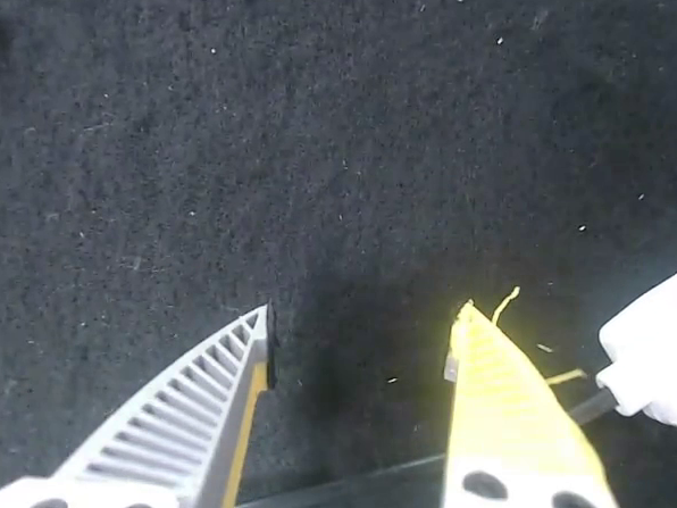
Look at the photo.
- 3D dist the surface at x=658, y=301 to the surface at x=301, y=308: 90 mm
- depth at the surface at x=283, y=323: 144 mm
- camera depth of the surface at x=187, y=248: 147 mm
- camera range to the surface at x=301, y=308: 144 mm
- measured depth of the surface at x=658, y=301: 129 mm
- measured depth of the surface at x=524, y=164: 148 mm
